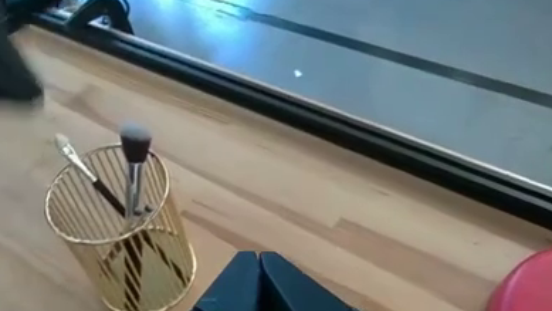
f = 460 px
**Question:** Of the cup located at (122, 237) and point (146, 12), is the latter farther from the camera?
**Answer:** yep

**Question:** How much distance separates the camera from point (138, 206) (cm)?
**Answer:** 29.2

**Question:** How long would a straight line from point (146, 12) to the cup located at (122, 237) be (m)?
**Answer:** 2.363

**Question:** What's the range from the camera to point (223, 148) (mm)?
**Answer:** 439

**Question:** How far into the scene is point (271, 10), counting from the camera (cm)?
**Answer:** 233.9

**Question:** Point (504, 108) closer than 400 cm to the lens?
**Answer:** yep

